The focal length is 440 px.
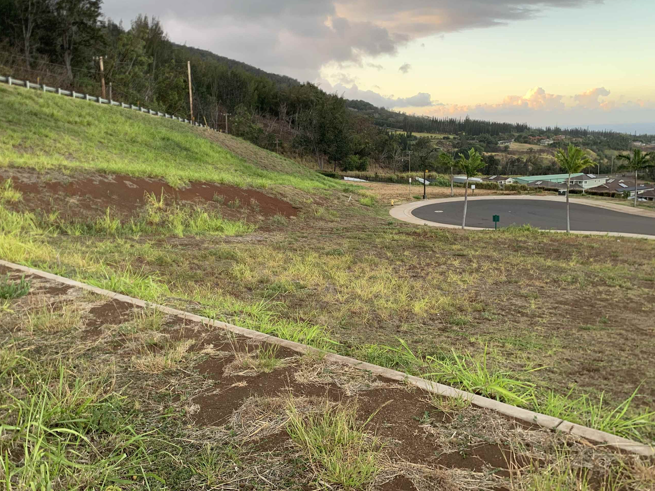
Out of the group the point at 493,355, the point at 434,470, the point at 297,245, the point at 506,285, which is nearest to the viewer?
the point at 434,470

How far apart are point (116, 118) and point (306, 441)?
33344 millimetres

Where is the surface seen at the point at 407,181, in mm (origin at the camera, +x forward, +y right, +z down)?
(71152, 12976, -10392)

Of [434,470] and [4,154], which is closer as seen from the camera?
[434,470]

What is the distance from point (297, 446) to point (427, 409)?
0.95 meters

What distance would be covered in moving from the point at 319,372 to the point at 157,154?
26822 mm

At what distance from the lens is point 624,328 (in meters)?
6.90

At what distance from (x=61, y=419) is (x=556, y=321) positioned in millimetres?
7003

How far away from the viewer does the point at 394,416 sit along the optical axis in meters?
2.91

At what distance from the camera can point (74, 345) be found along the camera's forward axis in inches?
156

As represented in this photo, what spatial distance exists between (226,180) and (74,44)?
48.6 meters

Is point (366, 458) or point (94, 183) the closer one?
point (366, 458)

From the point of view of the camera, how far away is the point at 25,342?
4.01 meters

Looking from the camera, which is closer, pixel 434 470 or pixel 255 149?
pixel 434 470

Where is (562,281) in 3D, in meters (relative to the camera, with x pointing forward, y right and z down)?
(10.30, 5.61, 0.86)

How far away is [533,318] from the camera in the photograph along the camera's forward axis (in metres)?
7.31

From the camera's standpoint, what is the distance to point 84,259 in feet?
26.2

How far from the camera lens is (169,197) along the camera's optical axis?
654 inches

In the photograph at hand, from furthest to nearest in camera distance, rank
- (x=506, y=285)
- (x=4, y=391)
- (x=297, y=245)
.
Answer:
(x=297, y=245) > (x=506, y=285) > (x=4, y=391)

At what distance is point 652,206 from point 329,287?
4406 cm

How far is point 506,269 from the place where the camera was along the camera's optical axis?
11669 mm

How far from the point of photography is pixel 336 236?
16999 mm

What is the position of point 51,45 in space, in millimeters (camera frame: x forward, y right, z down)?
(55360, -33585, -24384)
